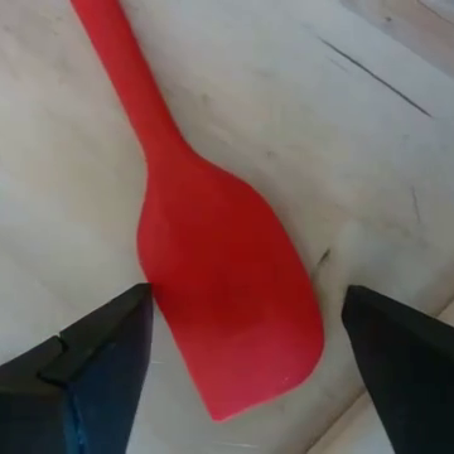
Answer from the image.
Prompt: What translation, sideways and vertical only, points the jaws at the red spatula? Report lengths in centimetres.
Response: Left by 0.9cm; up by 1.1cm

